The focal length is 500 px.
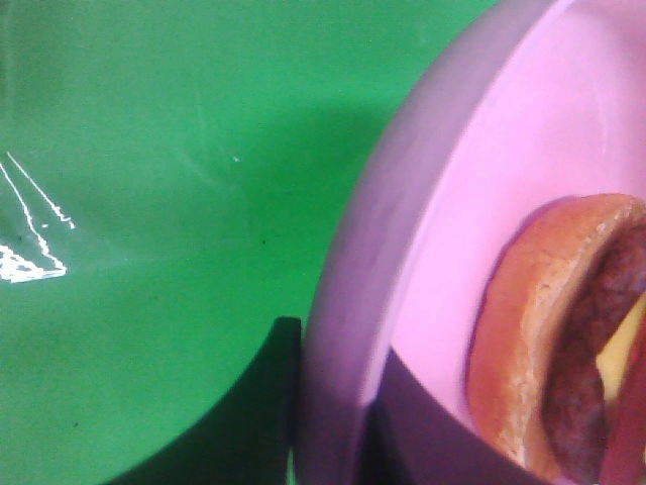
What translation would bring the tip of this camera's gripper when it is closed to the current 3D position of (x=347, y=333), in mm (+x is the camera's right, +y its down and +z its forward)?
(4, -13, -35)

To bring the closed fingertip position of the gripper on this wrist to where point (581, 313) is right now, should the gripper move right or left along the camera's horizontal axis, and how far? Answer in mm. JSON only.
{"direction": "right", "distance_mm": 76}

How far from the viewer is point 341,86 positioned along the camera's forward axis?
0.29 meters

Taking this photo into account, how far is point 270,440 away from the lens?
7.1cm

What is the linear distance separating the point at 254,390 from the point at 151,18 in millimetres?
202

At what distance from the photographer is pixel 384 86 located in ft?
1.01

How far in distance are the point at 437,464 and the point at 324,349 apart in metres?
0.03

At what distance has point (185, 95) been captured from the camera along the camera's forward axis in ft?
0.81

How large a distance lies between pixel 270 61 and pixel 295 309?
0.15 metres

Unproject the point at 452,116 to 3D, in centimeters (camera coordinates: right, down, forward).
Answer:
(2.2, -1.8, 8.4)

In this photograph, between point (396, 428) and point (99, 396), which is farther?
point (99, 396)

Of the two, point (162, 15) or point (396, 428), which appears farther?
point (162, 15)

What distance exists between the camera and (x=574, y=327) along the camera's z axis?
0.496ft

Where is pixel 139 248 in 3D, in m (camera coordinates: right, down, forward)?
(-0.092, 0.012, 0.253)

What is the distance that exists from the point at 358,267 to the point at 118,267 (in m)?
0.20

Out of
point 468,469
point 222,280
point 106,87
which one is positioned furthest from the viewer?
point 222,280

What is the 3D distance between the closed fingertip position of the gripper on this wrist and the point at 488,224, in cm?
6.7

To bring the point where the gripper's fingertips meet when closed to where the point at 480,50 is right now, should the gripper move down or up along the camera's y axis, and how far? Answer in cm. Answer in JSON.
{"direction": "up", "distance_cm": 6.2}

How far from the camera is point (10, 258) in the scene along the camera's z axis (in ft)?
0.73

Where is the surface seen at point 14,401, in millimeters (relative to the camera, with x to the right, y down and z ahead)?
(-146, 84, 240)

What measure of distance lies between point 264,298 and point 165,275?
64 mm

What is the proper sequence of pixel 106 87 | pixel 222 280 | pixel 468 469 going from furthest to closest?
pixel 222 280 > pixel 106 87 > pixel 468 469

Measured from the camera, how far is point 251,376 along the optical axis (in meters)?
0.09

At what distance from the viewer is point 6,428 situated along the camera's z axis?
0.793ft

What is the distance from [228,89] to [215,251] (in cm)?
8.6

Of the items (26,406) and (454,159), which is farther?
(26,406)

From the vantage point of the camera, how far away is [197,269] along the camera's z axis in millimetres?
273
